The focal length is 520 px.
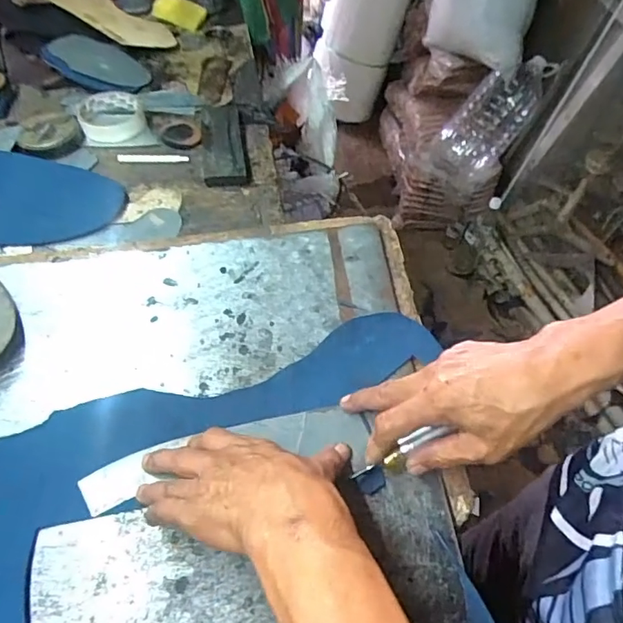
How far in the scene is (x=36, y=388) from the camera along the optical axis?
1.490 ft

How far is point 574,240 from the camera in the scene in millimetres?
1624

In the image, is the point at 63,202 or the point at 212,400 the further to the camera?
the point at 63,202

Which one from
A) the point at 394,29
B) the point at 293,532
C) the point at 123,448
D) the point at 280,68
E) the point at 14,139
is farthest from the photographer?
the point at 394,29

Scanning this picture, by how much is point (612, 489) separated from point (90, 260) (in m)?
0.531

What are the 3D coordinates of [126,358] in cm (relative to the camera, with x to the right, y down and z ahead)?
(-16.6, 4.3, 47.2)

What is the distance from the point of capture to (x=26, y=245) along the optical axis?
1.881 ft

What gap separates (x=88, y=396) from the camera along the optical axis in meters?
0.451

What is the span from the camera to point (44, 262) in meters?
0.537

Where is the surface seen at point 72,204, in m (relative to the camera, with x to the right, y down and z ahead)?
(-0.275, -0.123, 0.604)

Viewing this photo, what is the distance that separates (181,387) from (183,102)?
0.499 m

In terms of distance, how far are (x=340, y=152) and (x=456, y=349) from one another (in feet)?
6.034

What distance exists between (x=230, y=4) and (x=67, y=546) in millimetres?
919

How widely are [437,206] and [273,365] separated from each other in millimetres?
1391

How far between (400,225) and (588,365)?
155.0cm

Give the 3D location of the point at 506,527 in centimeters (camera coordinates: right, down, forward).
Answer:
(23.5, 26.0, 63.3)

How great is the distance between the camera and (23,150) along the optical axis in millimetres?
655

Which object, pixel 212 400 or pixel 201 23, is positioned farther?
pixel 201 23

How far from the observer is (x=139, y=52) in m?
0.846

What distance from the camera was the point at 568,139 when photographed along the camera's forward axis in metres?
1.674

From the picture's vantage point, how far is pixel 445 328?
5.227ft

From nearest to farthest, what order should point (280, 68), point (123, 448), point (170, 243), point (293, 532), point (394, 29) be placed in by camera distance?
point (293, 532) < point (123, 448) < point (170, 243) < point (280, 68) < point (394, 29)

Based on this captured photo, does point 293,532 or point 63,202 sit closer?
point 293,532
